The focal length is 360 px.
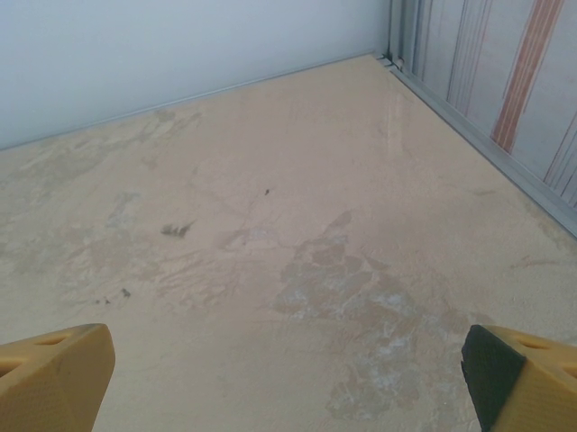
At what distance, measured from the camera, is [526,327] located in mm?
236

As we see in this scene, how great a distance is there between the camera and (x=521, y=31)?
0.359 meters

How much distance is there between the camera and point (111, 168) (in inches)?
17.62

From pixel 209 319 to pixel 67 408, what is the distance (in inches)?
8.10

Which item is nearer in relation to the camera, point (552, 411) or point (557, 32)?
point (552, 411)

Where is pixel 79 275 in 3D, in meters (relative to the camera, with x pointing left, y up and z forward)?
(0.194, -0.058, 0.331)

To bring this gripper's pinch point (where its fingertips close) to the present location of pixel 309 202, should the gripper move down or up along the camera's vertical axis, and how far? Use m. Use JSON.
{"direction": "up", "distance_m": 0.046}

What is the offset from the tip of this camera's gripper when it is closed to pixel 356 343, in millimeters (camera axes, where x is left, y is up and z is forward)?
(-48, -57, 153)

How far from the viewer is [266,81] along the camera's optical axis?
55.2 cm

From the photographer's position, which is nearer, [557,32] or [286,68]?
[557,32]

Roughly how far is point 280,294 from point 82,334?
0.683 ft

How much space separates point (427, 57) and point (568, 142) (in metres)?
0.261

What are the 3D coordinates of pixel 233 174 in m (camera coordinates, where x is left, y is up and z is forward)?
(0.059, 0.045, 0.400)

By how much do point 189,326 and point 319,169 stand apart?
0.205 m

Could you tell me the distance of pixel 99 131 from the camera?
1.710 ft

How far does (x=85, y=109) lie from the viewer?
1.963ft

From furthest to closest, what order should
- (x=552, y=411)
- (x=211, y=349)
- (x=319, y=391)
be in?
(x=211, y=349) → (x=319, y=391) → (x=552, y=411)

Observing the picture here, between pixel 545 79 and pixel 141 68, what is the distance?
556mm

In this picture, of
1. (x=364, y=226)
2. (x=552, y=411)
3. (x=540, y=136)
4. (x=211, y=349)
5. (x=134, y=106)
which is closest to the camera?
(x=552, y=411)

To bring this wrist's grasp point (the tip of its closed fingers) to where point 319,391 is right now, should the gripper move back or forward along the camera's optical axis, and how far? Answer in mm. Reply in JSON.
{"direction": "forward", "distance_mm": 135}

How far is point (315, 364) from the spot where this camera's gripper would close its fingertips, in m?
0.164

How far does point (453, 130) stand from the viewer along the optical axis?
395 mm

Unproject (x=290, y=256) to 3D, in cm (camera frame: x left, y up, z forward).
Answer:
(-0.4, -3.7, 30.8)

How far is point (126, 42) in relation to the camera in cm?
54.9

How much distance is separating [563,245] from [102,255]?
1.320 ft

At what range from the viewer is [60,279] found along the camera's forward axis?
0.331 meters
